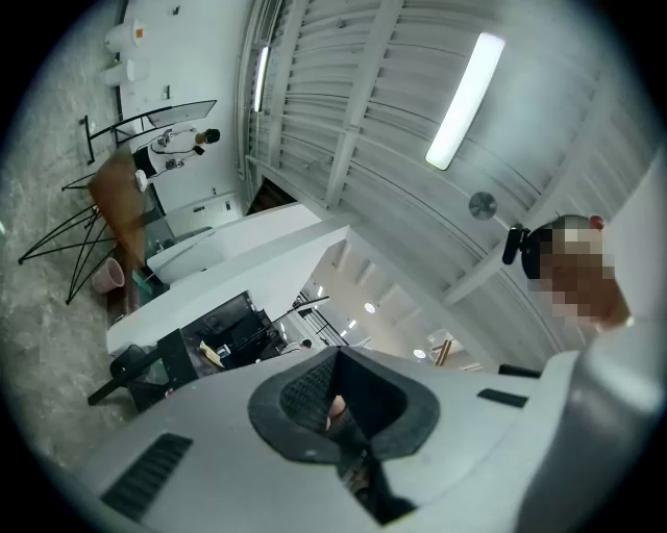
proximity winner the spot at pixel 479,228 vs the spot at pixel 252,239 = spot at pixel 479,228
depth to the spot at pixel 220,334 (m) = 1.59
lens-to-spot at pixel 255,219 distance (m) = 1.94
